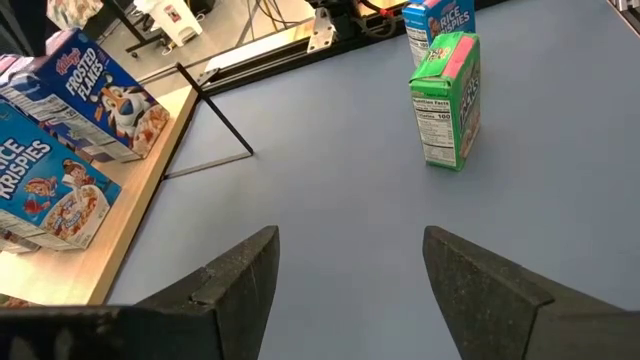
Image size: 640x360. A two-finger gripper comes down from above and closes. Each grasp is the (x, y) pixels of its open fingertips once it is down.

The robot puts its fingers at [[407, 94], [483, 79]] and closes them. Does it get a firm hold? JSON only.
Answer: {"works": true}

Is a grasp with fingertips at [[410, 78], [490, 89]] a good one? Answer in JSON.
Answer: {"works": true}

